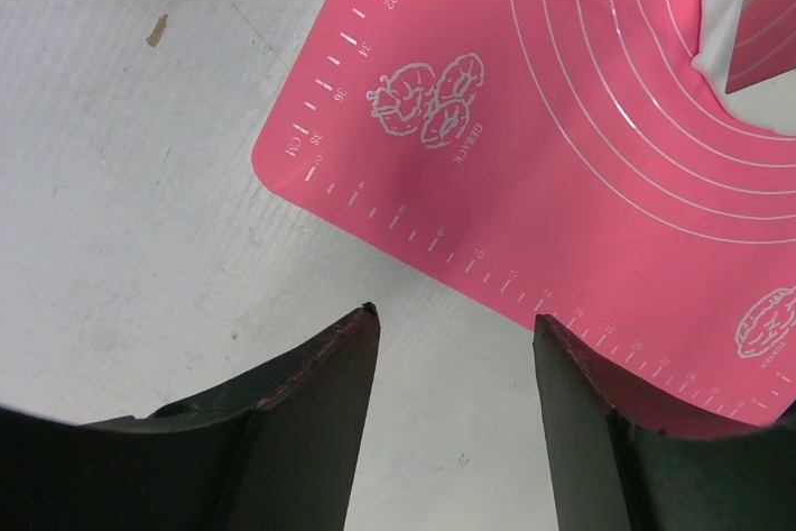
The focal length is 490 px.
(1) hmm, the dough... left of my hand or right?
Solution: right
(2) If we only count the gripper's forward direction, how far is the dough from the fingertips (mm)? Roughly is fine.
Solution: 102
